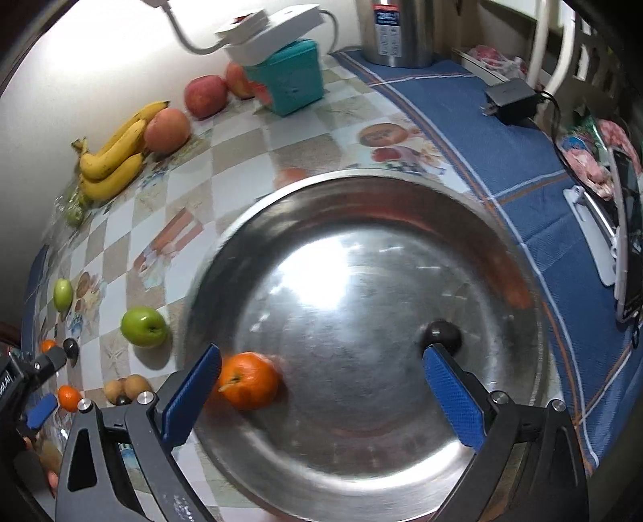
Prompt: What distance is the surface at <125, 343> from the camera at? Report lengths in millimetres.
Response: roughly 191 millimetres

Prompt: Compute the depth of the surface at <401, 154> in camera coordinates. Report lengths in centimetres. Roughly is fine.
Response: roughly 20 centimetres

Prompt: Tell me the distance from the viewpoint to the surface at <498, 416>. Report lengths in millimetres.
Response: roughly 53 millimetres

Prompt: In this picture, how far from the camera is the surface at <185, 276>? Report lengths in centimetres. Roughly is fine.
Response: roughly 20 centimetres

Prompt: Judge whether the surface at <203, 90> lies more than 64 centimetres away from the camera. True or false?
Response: false

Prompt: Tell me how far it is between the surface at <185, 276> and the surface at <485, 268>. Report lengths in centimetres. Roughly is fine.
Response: roughly 24 centimetres

